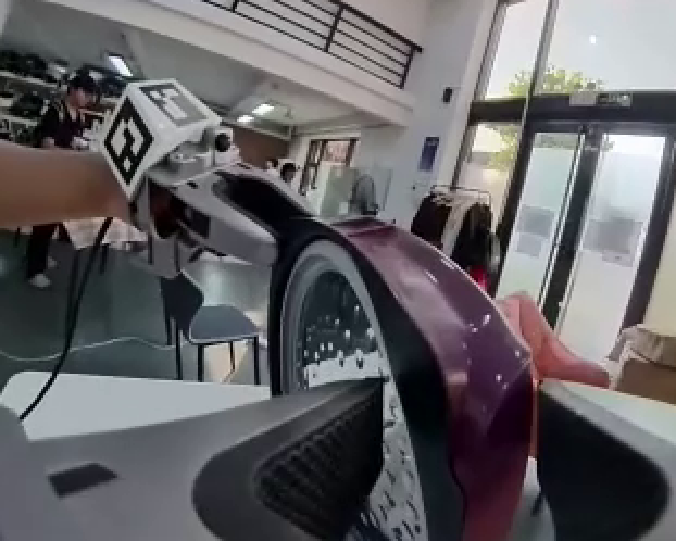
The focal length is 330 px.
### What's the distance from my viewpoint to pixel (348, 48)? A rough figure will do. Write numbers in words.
Four hundred ten centimetres

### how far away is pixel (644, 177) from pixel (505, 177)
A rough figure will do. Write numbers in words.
One hundred fifty-six centimetres

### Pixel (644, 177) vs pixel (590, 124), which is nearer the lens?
Pixel (644, 177)

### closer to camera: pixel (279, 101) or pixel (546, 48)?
Pixel (546, 48)

